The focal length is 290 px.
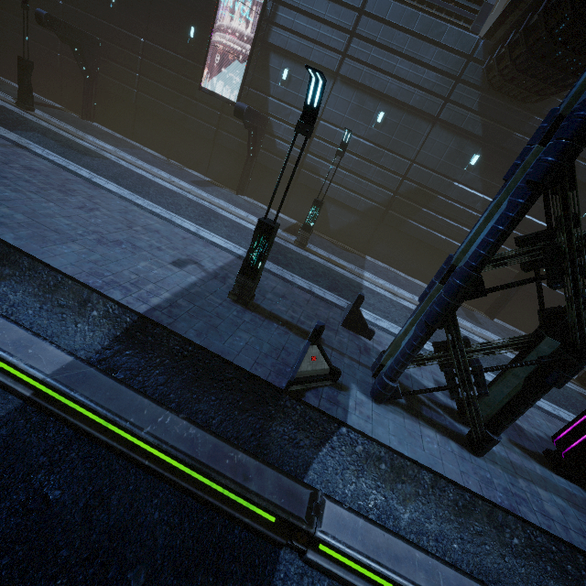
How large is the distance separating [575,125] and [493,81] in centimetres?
1305

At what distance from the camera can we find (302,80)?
16812mm

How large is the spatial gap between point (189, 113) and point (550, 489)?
78.3 feet

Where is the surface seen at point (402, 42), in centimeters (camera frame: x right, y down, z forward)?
(559, -1279, 1496)

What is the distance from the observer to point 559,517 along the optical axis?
6.29 meters

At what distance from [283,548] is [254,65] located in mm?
21560

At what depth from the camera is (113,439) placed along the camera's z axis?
4.99 metres

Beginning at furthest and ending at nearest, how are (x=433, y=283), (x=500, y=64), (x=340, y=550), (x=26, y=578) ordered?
(x=500, y=64) > (x=433, y=283) > (x=340, y=550) > (x=26, y=578)

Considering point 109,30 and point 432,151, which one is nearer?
point 432,151

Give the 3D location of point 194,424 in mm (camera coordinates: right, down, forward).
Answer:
(-1752, 2339, 5215)

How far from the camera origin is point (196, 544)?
4.42m

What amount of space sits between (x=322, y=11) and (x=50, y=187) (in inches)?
620

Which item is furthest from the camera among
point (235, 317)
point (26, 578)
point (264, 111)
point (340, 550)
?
point (264, 111)

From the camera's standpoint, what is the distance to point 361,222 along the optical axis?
18797 millimetres

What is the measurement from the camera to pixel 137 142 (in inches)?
821

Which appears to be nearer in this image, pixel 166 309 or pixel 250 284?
pixel 166 309

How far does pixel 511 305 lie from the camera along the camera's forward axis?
722 inches

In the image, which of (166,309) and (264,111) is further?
(264,111)

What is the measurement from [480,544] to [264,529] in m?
4.45

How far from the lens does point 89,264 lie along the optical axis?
7.25 metres

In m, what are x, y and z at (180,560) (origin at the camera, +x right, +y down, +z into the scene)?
(-1.61, 3.84, 4.20)

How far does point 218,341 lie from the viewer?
6715 millimetres

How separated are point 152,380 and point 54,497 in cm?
229
